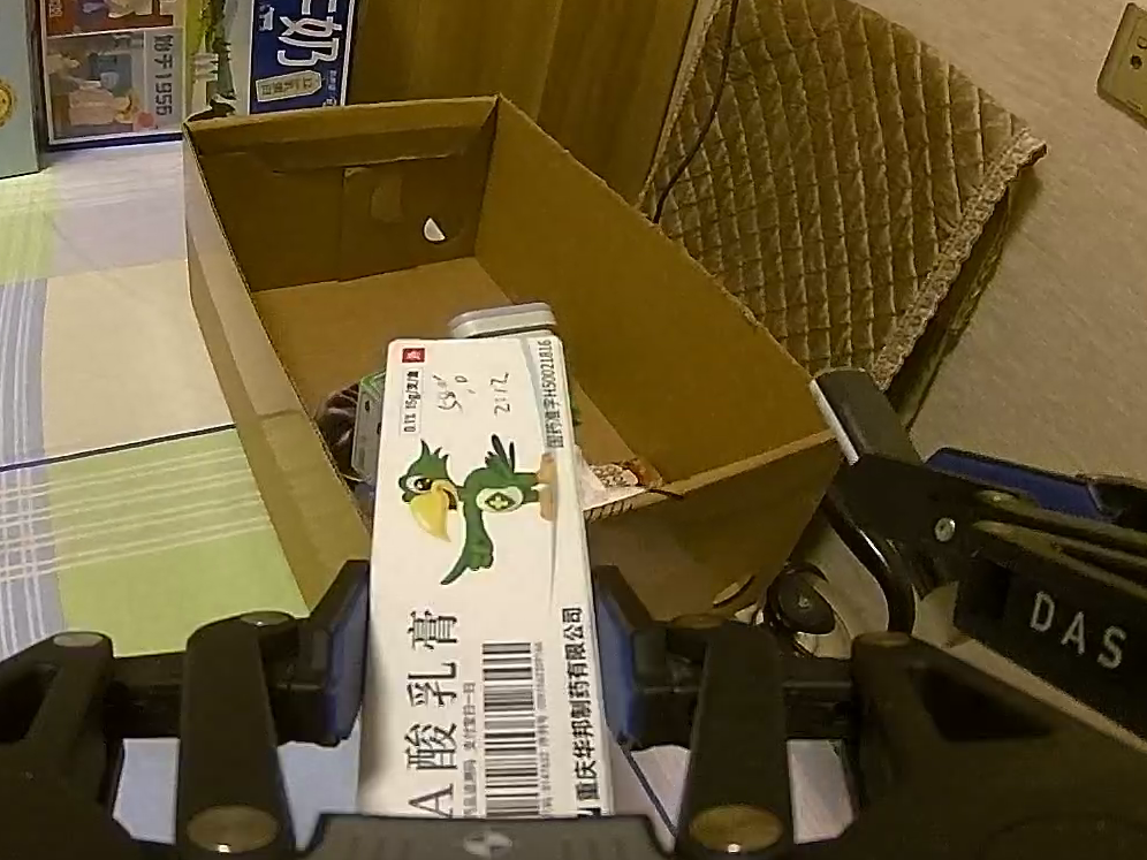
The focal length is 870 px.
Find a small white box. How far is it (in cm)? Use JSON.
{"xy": [485, 701], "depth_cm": 12.8}
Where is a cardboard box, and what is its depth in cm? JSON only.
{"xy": [337, 234], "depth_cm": 55.9}
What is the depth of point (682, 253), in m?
0.426
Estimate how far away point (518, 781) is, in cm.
11.9
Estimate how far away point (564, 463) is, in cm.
16.3
